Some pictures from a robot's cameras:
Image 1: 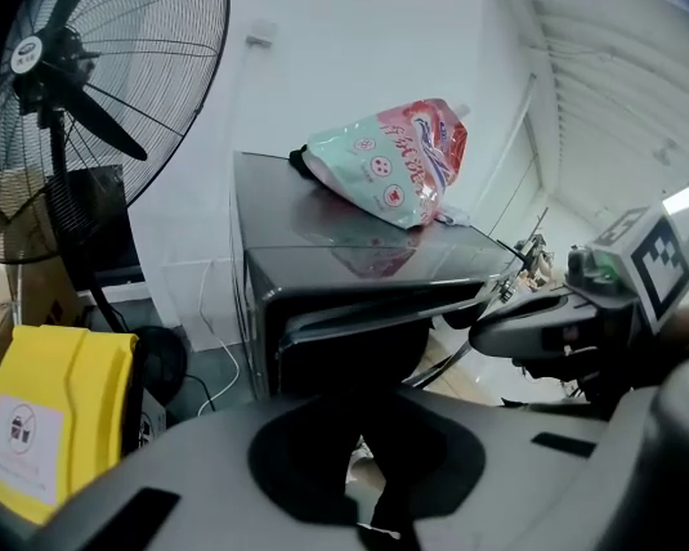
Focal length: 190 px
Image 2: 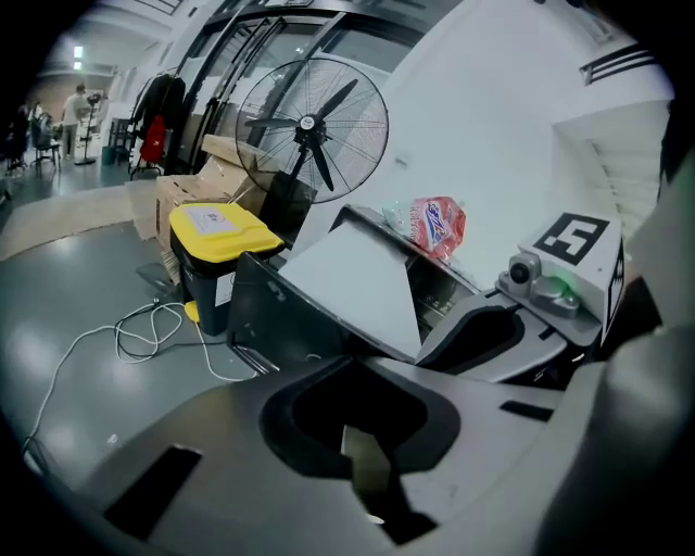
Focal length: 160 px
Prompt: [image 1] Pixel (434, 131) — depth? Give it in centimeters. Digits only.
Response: 24.1

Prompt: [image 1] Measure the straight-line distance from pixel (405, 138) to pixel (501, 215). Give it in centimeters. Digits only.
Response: 273.1

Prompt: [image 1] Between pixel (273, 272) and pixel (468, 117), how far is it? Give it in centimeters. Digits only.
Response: 152.5

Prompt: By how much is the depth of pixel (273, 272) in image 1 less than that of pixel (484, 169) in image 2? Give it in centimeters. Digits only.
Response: 68.4

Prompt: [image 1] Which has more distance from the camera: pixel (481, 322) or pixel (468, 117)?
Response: pixel (468, 117)

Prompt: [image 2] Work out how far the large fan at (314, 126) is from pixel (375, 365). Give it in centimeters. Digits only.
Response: 97.4

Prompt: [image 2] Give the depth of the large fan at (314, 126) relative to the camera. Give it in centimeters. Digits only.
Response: 62.6

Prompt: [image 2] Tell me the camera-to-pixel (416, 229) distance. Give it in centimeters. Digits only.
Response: 43.4

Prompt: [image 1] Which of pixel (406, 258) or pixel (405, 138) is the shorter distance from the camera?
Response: pixel (406, 258)

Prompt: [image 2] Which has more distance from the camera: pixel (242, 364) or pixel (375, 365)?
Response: pixel (242, 364)

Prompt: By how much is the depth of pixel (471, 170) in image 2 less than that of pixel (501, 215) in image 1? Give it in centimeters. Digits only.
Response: 120.3

